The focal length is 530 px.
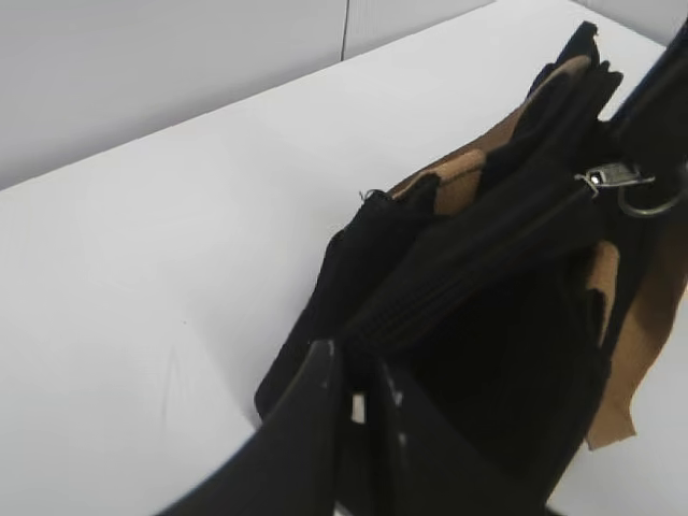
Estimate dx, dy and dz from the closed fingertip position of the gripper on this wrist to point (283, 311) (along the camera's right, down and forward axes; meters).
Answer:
(-0.042, 0.015, 0.228)

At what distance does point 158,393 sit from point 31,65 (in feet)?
0.792

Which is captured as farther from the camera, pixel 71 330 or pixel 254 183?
pixel 254 183

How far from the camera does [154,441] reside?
0.286 meters

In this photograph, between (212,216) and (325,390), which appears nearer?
(325,390)

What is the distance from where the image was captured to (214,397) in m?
0.305

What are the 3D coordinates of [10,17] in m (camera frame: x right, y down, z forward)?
(-0.211, -0.141, 0.337)

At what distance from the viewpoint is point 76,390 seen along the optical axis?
0.979 ft

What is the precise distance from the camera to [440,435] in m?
0.080

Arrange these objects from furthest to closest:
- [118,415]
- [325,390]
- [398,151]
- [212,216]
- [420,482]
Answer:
[398,151] → [212,216] → [118,415] → [325,390] → [420,482]

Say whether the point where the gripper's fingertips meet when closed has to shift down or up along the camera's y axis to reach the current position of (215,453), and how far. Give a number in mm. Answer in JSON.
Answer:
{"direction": "down", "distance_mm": 82}

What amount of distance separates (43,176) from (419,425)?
40.0 cm

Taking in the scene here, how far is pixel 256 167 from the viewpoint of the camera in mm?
435

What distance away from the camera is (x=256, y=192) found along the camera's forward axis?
0.416 metres

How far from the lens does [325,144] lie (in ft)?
1.524

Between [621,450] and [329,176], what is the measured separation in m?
0.279

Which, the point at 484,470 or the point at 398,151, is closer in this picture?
the point at 484,470

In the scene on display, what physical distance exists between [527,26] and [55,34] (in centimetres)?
52.8

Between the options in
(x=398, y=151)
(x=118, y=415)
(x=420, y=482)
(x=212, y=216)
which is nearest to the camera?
(x=420, y=482)

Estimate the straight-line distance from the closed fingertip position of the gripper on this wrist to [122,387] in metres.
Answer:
0.229

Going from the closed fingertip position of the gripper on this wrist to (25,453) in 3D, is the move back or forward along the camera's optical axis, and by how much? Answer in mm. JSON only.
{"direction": "forward", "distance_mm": 153}

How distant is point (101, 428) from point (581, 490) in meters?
0.267

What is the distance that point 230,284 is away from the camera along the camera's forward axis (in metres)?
0.357

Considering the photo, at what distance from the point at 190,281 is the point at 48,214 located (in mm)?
117

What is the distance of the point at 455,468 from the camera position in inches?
2.80

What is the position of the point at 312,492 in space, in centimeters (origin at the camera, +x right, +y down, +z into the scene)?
(-0.4, 3.1, 6.5)

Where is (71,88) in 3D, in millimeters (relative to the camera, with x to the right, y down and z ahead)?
(-201, -112, 394)
